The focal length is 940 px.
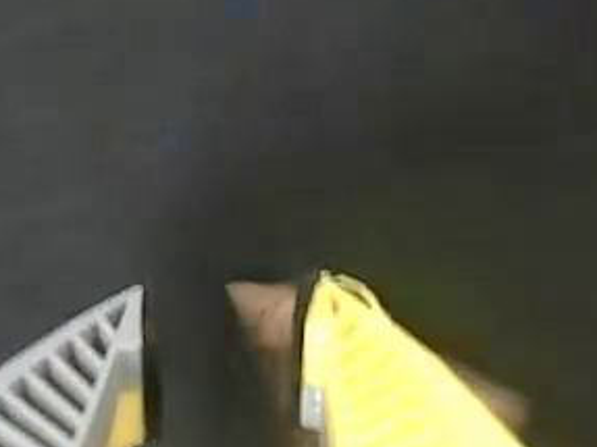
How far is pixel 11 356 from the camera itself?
0.131 m

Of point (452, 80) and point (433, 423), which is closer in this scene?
point (433, 423)

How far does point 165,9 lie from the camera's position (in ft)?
0.415

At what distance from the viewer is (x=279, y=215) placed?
128 mm

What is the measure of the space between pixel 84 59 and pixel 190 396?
0.049 meters

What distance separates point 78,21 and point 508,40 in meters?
0.058

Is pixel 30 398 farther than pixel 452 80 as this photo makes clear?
No

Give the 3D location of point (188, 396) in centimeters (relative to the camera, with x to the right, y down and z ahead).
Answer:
(-1.5, 2.4, 13.0)

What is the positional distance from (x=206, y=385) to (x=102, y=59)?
0.047 metres

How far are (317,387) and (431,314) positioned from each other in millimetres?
22

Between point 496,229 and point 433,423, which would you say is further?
point 496,229

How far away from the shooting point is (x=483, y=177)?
127 mm

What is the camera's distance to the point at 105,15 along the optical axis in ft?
0.416

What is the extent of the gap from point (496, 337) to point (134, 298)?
4.8 cm

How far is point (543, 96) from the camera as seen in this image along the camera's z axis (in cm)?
12.6

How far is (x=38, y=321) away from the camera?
0.131 meters

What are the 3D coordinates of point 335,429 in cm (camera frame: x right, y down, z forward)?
(0.4, 2.2, 10.5)

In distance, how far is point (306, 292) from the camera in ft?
0.402

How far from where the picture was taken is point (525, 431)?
129 millimetres

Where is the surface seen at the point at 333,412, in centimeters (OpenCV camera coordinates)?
(0.4, 2.1, 10.7)

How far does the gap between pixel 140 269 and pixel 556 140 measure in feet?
0.189
